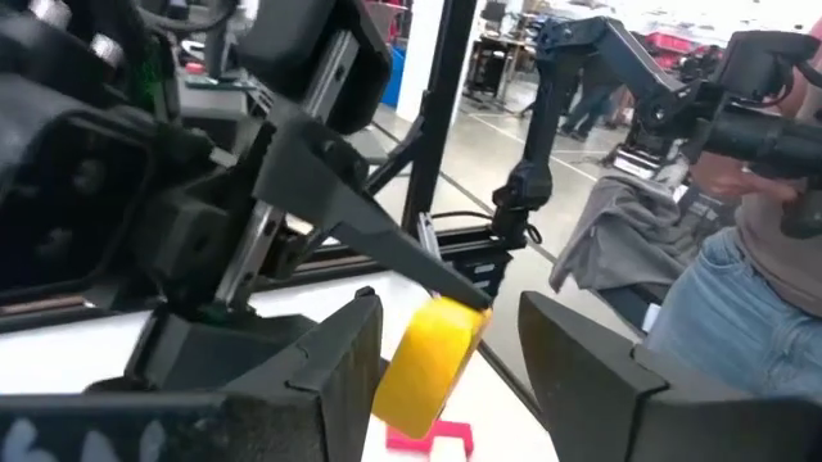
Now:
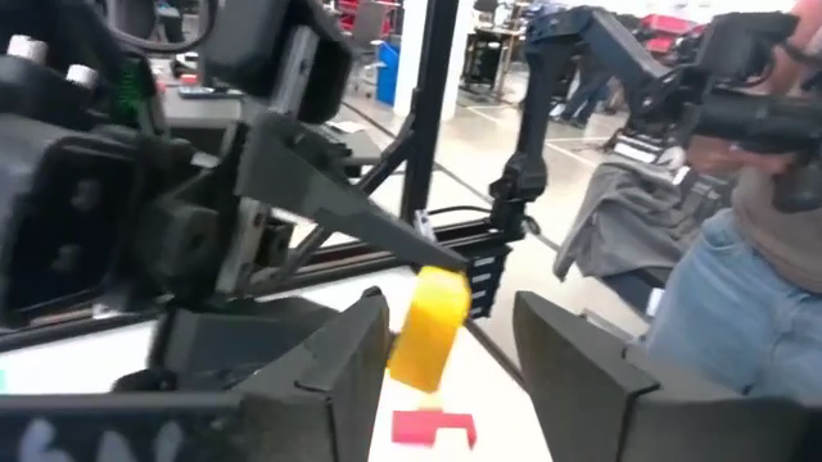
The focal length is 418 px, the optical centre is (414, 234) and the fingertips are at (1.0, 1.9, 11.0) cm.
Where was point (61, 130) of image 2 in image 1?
[70, 101]
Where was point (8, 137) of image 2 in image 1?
[10, 100]
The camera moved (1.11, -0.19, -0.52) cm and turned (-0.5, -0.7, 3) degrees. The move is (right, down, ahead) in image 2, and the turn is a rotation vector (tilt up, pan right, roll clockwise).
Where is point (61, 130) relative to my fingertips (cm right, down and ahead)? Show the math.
Match in image 1: (70, 101)
Lens distortion: small
Corrected for the turn = (70, 101) rotated by (0.5, 0.7, -3) degrees = (71, 116)
Shift in y = 116 - 130 = -14 px
Pixels from centre = 116 - 234 = -118 px
Depth = (focal length × move down - pixels from centre × move ahead) / shift = (418 × (-0.19) - (-118) × (-0.52)) / (-14) = (-79.42 - 61.36) / (-14) = -140.78 / (-14) = 10.1 cm
Right of the camera ≈ -8.7 cm
Down from the camera ≈ -2.6 cm
From the fingertips = (right, down, depth) - fingertips = (-8.7, -2.6, 10.1) - (1.0, 1.9, 11.0) = (-9.7, -4.5, -0.9) cm
Between the fingers? no
